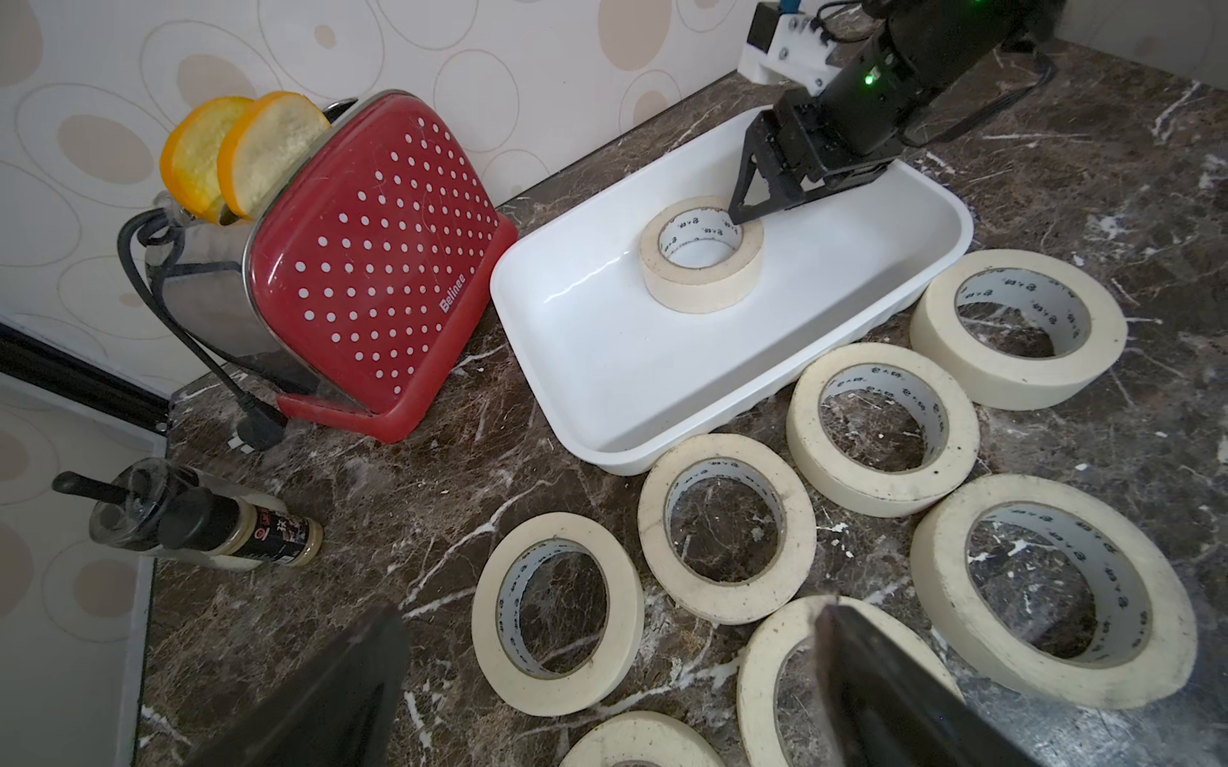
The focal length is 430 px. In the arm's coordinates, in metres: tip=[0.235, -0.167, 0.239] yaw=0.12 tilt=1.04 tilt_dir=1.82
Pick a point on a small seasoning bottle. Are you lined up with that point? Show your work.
Small seasoning bottle: at (211, 523)
Spot straight below the gripper: (683, 656)
Gap right in the image ≈ -0.318 m
Gap up in the image ≈ 0.075 m
Image right, in the arm's axes = (cos(yaw), sin(yaw)) = (cos(0.12), sin(0.12)) = (0.993, 0.120)
Image up, in the arm's axes = (-sin(yaw), cos(yaw)) = (-0.120, 0.993)
Move = gap right * image right + gap up * image up = -0.318 * (0.993, 0.120) + 0.075 * (-0.120, 0.993) = (-0.325, 0.036) m
Goal = tip + move = (0.235, -0.167) + (-0.325, 0.036) = (-0.090, -0.131) m
Distance to move = sqrt((-0.325)^2 + 0.036^2) = 0.327 m
Lined up (within 0.02 m)? 0.327 >= 0.02, so no
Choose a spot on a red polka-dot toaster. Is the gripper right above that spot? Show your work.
Red polka-dot toaster: at (377, 243)
Spot straight below the gripper: (683, 656)
Gap right in the image ≈ -0.211 m
Gap up in the image ≈ 0.265 m
Image right, in the arm's axes = (cos(yaw), sin(yaw)) = (cos(0.12), sin(0.12)) = (0.993, 0.120)
Image up, in the arm's axes = (-sin(yaw), cos(yaw)) = (-0.120, 0.993)
Move = gap right * image right + gap up * image up = -0.211 * (0.993, 0.120) + 0.265 * (-0.120, 0.993) = (-0.241, 0.238) m
Goal = tip + move = (0.235, -0.167) + (-0.241, 0.238) = (-0.006, 0.071) m
Distance to move = sqrt((-0.241)^2 + 0.238^2) = 0.339 m
Lined up (within 0.02 m)? 0.339 >= 0.02, so no
